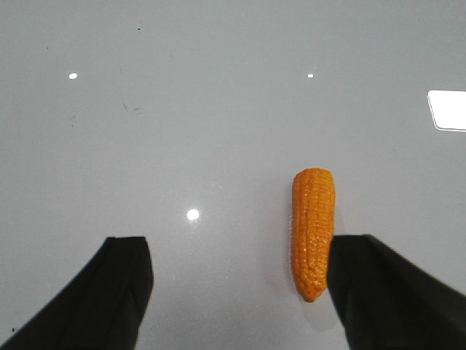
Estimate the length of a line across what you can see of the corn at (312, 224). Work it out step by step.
Actual span ≈ 13.1 cm
Opposite edges: (311, 301), (314, 168)
Apparent span = √((314 - 311)² + (301 - 168)²) = 133 px
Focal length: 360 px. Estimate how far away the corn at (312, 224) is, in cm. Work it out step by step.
Distance = focal length · actual span / apparent span = 360 · 13.1 / 133 = 35.5 cm
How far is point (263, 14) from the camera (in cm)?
65.4
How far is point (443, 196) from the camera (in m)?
0.392
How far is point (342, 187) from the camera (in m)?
0.408
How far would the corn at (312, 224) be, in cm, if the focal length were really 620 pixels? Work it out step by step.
Distance = focal length · actual span / apparent span = 620 · 13.1 / 133 = 61.1 cm
